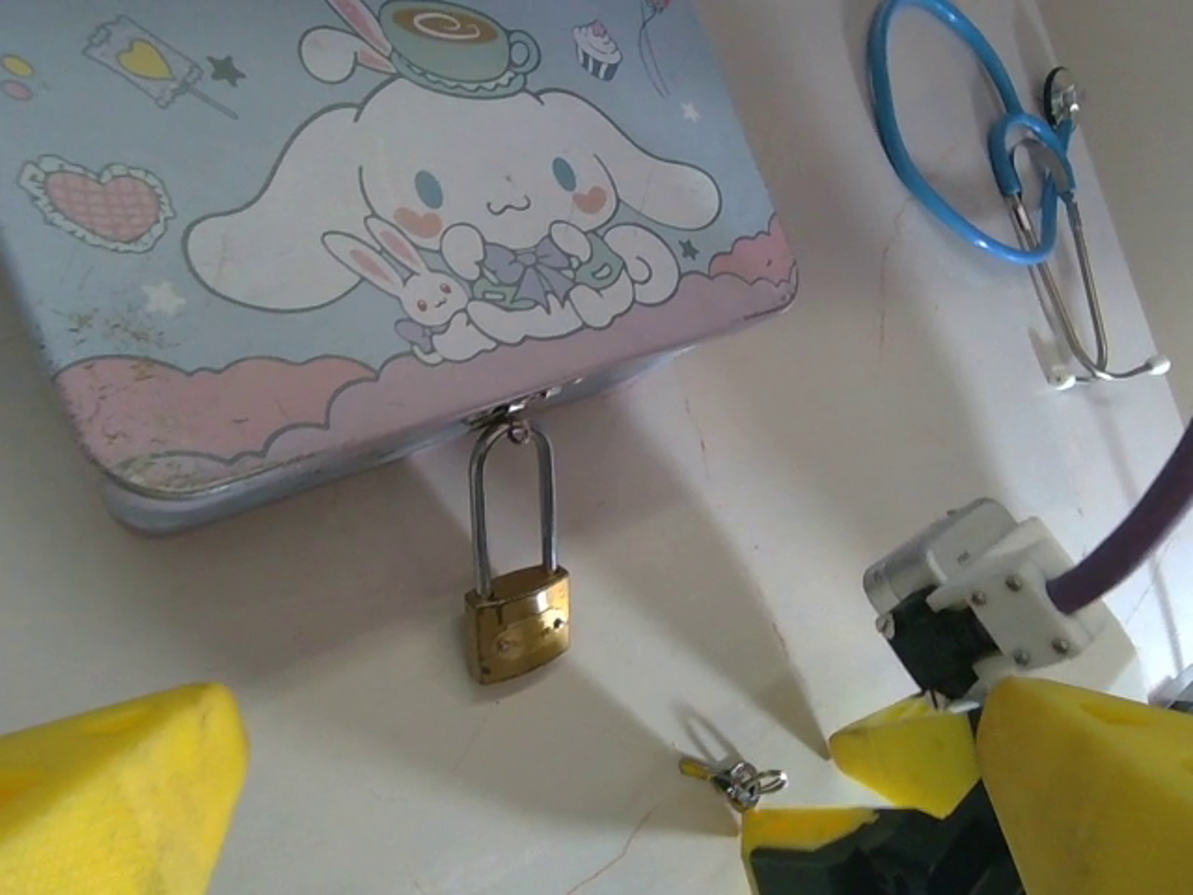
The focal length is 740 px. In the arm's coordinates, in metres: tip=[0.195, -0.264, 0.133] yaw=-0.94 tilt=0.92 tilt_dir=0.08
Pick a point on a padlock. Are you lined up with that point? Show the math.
Padlock: pixel (517, 625)
Spot straight below the gripper: (353, 696)
Offset right in the picture ≈ 0.037 m
Offset up in the picture ≈ 0.018 m
Picture right, in the arm's axes = (cos(yaw), sin(yaw)) = (cos(-0.94), sin(-0.94)) = (0.590, -0.808)
Picture up, in the arm's axes = (-sin(yaw), cos(yaw)) = (0.808, 0.590)
Move = offset right * picture right + offset up * picture up = 0.037 * (0.590, -0.808) + 0.018 * (0.808, 0.590) = (0.036, -0.019) m
Goal = tip + move = (0.195, -0.264) + (0.036, -0.019) = (0.231, -0.283) m
Distance to move = sqrt(0.036^2 + (-0.019)^2) = 0.041 m
Lined up (within 0.02 m)? 0.041 >= 0.02, so no
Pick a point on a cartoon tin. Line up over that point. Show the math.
Cartoon tin: pixel (373, 243)
Spot straight below the gripper: (353, 696)
Offset right in the picture ≈ -0.025 m (measured in the arm's xy plane; from this camera angle, the point appears right of the landing spot)
Offset up in the picture ≈ 0.085 m
Picture right, in the arm's axes = (cos(yaw), sin(yaw)) = (cos(-0.94), sin(-0.94)) = (0.590, -0.808)
Picture up, in the arm's axes = (-sin(yaw), cos(yaw)) = (0.808, 0.590)
Move = offset right * picture right + offset up * picture up = -0.025 * (0.590, -0.808) + 0.085 * (0.808, 0.590) = (0.054, 0.070) m
Goal = tip + move = (0.195, -0.264) + (0.054, 0.070) = (0.249, -0.194) m
Distance to move = sqrt(0.054^2 + 0.070^2) = 0.088 m
Lined up already (within 0.02 m)? 0.088 >= 0.02, so no
